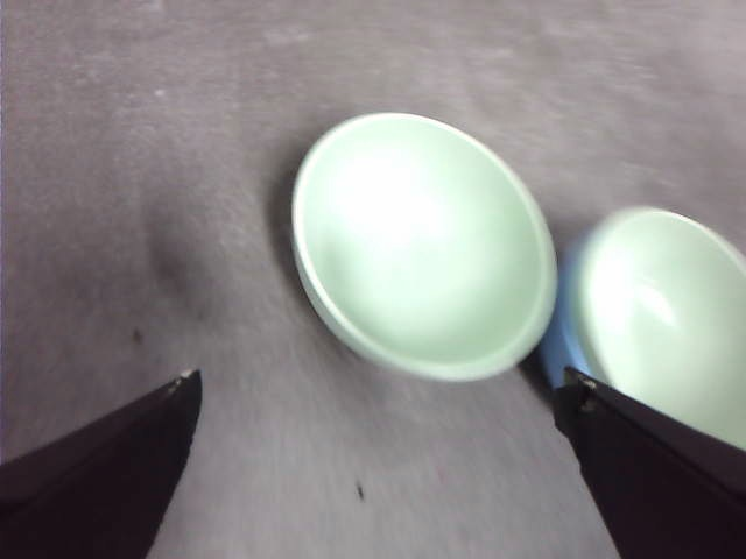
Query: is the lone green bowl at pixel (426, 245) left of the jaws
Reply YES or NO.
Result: NO
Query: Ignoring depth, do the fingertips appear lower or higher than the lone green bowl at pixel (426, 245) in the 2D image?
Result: lower
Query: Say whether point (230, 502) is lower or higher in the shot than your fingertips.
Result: lower
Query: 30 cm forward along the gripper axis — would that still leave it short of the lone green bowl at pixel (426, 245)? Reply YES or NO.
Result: NO
